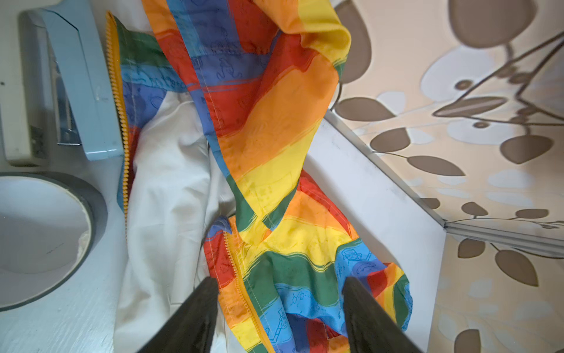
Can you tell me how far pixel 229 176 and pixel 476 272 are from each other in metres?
0.862

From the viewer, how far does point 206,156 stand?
0.234 m

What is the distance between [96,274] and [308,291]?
25.1 centimetres

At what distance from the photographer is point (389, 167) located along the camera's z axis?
0.502 metres

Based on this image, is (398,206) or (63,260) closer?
(63,260)

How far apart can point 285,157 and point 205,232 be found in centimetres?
12.6

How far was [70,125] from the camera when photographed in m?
0.158

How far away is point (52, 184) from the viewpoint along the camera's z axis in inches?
5.52

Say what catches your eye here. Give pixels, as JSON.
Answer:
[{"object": "grey tape roll", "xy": [45, 232]}]

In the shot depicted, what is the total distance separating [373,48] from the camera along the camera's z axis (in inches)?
9.74

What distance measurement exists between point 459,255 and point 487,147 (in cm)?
54.4

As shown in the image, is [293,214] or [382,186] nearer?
[293,214]

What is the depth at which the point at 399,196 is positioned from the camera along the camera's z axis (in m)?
0.502

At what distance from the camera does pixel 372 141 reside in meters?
0.430

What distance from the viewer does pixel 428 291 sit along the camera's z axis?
60.7 cm

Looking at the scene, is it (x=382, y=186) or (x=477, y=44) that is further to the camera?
(x=382, y=186)

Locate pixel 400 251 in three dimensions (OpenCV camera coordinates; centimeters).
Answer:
(30.6, 18.1, 50.9)

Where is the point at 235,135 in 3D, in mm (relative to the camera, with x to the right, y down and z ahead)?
(-50, -40, 208)
